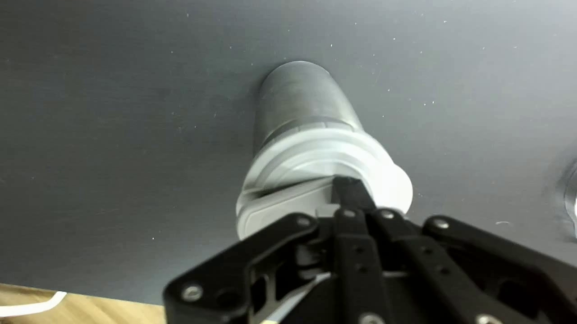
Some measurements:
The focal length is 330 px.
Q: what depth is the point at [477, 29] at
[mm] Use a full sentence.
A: From the viewpoint of this photo, the point at [477, 29] is 371 mm away.
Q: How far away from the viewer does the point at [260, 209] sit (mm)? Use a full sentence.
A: The distance between the lens and the point at [260, 209] is 159 mm.
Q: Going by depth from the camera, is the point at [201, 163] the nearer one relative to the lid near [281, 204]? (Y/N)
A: N
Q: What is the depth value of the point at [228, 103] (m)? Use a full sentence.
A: Looking through the camera, the point at [228, 103] is about 0.395 m away.
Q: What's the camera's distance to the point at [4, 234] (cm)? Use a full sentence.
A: From the lens, the point at [4, 234] is about 46.2 cm away.
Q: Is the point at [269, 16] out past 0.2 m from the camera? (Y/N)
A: Y
